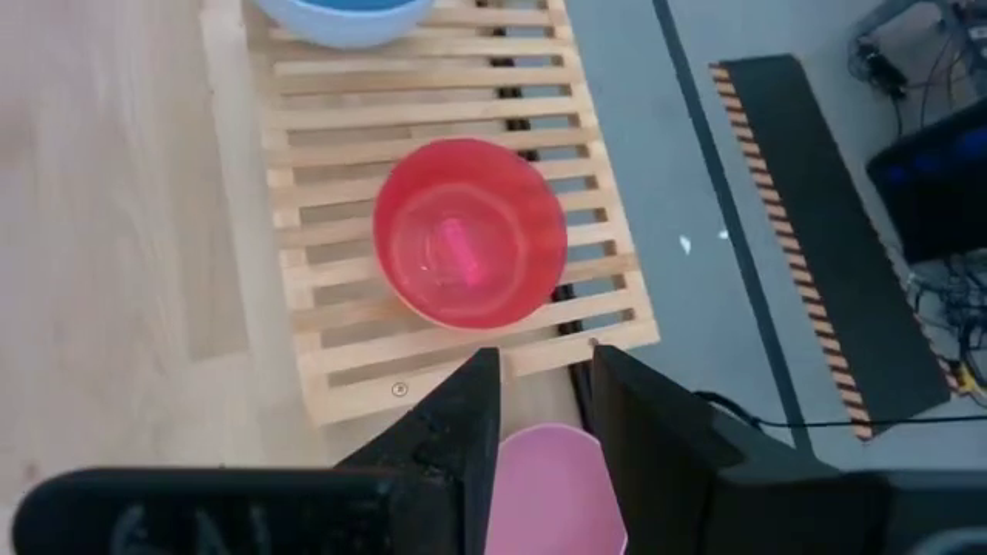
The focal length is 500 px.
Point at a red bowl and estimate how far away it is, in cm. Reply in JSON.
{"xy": [471, 241], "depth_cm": 34.0}
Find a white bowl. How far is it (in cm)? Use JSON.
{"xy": [333, 28], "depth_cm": 28.4}
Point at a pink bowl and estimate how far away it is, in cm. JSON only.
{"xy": [552, 509], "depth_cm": 48.1}
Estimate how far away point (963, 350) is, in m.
1.98
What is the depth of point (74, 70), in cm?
44.9
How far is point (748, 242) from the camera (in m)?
1.79
